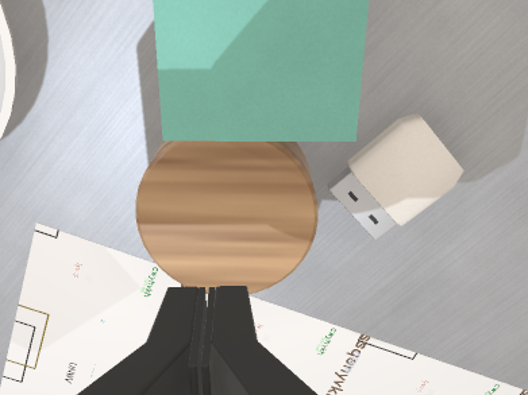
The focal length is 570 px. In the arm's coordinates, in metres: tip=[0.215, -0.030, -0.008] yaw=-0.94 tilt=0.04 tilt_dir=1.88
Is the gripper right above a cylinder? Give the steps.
Cylinder: at (227, 212)
Spot straight below the gripper: (223, 224)
Error right in the image: about 0.001 m
Error up in the image: about 0.004 m
Image right, in the arm's axes = (cos(yaw), sin(yaw)) = (cos(-0.94), sin(-0.94)) = (0.590, -0.808)
Image up, in the arm's axes = (-sin(yaw), cos(yaw)) = (0.808, 0.590)
Move = error right * image right + error up * image up = 0.001 * (0.590, -0.808) + 0.004 * (0.808, 0.590) = (0.004, 0.002) m
New position = tip + move = (0.215, -0.030) + (0.004, 0.002) = (0.219, -0.028) m
Distance to move = sqrt(0.004^2 + 0.002^2) = 0.004 m
Lined up (within 0.02 m)? 0.004 < 0.02, so yes
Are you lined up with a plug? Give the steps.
Plug: at (396, 175)
Spot straight below the gripper: (223, 224)
Error right in the image: about 0.058 m
Error up in the image: about 0.011 m
Image right, in the arm's axes = (cos(yaw), sin(yaw)) = (cos(-0.94), sin(-0.94)) = (0.590, -0.808)
Image up, in the arm's axes = (-sin(yaw), cos(yaw)) = (0.808, 0.590)
Move = error right * image right + error up * image up = 0.058 * (0.590, -0.808) + 0.011 * (0.808, 0.590) = (0.043, -0.040) m
New position = tip + move = (0.215, -0.030) + (0.043, -0.040) = (0.258, -0.070) m
Distance to move = sqrt(0.043^2 + (-0.040)^2) = 0.059 m
Lined up (within 0.02 m)? 0.059 >= 0.02, so no
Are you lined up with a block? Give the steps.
Block: at (259, 41)
Spot straight below the gripper: (223, 224)
Error right in the image: about 0.013 m
Error up in the image: about 0.060 m
Image right, in the arm's axes = (cos(yaw), sin(yaw)) = (cos(-0.94), sin(-0.94)) = (0.590, -0.808)
Image up, in the arm's axes = (-sin(yaw), cos(yaw)) = (0.808, 0.590)
Move = error right * image right + error up * image up = 0.013 * (0.590, -0.808) + 0.060 * (0.808, 0.590) = (0.056, 0.025) m
New position = tip + move = (0.215, -0.030) + (0.056, 0.025) = (0.271, -0.005) m
Distance to move = sqrt(0.056^2 + 0.025^2) = 0.061 m
Lined up (within 0.02 m)? 0.061 >= 0.02, so no
